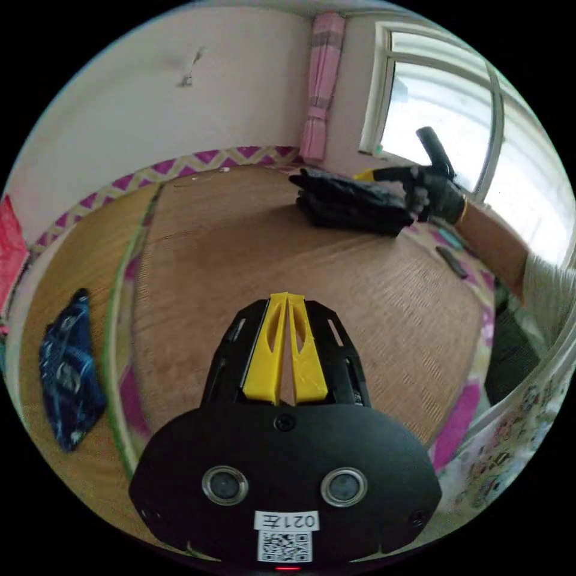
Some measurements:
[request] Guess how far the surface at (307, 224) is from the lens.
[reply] 23.0 inches.
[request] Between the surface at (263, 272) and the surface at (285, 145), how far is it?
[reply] 76.8 inches.
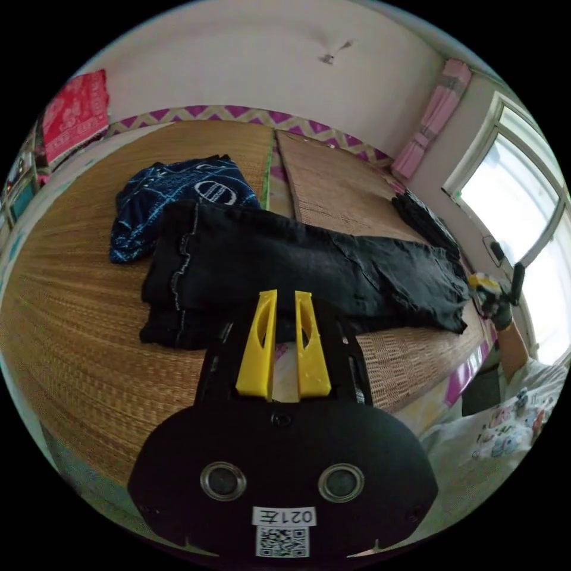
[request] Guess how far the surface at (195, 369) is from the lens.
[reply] 6.3 inches.
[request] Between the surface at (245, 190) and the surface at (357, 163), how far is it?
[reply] 55.7 inches.
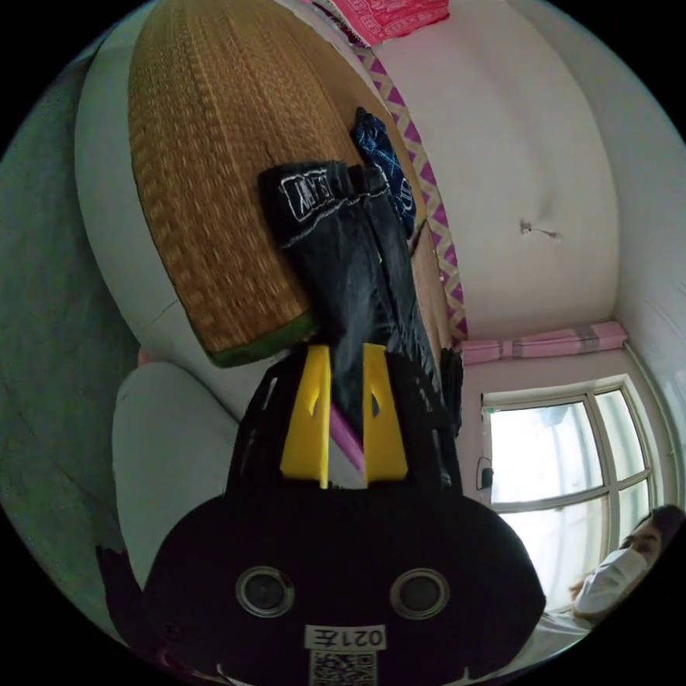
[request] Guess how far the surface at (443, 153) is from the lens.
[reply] 54.7 inches.
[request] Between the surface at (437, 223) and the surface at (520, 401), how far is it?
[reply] 76.3 inches.
